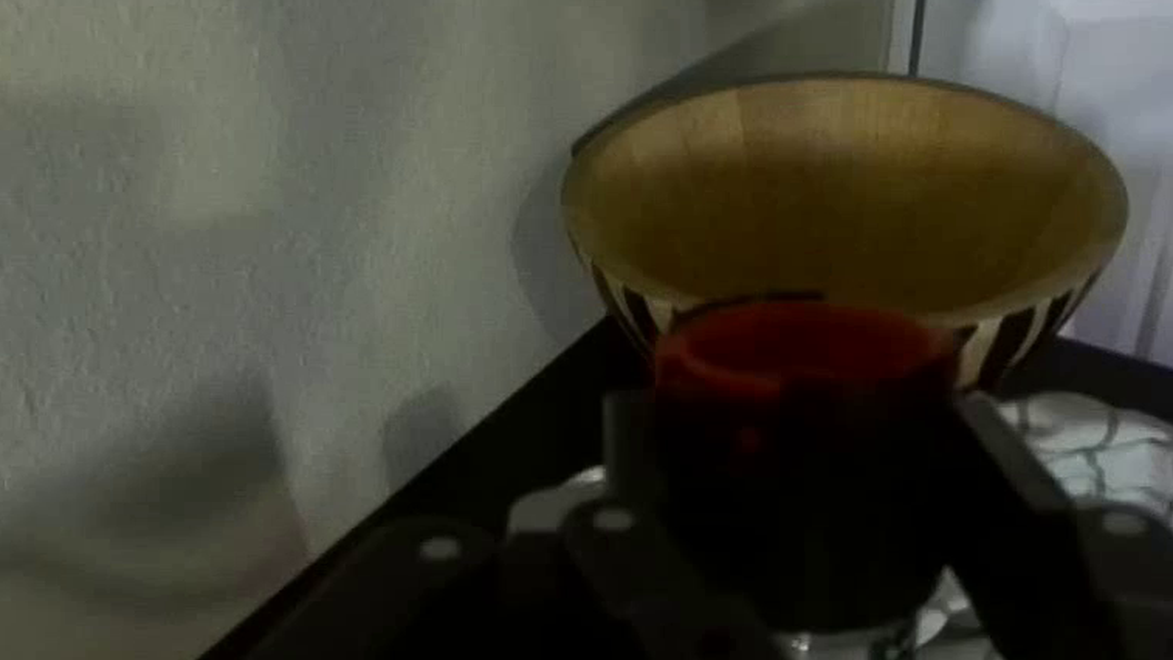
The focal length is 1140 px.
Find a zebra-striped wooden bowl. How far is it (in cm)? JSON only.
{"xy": [887, 191], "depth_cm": 78.1}
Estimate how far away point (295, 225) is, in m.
0.563
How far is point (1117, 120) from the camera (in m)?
1.291
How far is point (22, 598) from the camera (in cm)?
50.2
